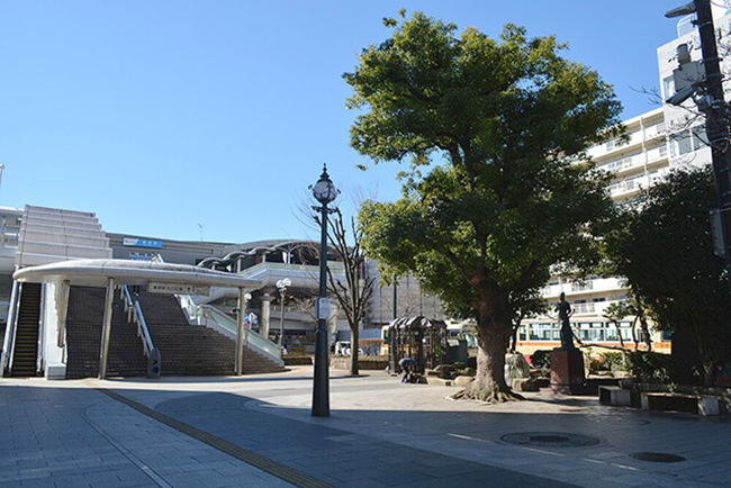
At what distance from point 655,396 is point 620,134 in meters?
7.35

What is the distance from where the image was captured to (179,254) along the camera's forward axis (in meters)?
75.6

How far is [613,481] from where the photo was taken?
5750mm

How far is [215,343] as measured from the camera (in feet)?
85.1

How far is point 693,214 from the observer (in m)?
12.2

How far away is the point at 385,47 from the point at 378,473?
1127cm

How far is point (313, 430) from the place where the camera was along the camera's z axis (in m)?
9.20

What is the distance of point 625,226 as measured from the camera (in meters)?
13.6

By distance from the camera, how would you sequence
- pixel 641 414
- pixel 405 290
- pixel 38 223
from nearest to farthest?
pixel 641 414 < pixel 38 223 < pixel 405 290

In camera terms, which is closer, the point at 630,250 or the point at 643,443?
the point at 643,443

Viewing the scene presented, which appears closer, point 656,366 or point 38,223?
point 656,366

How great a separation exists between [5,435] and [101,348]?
11924mm

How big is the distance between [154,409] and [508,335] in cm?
912

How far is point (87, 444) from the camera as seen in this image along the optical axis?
768cm

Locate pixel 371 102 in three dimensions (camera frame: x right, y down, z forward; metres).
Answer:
(0.17, -3.88, 14.80)

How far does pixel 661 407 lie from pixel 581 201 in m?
5.03

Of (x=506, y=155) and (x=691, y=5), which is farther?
(x=506, y=155)

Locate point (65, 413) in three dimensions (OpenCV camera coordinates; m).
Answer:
(-6.07, 3.43, 10.89)

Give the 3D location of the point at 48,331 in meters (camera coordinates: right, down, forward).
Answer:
(-13.12, 3.61, 22.30)

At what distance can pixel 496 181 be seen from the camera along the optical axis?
14.0 metres

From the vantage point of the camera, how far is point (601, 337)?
135 ft

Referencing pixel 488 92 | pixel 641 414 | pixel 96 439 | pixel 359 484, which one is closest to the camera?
pixel 359 484

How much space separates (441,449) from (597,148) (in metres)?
53.1
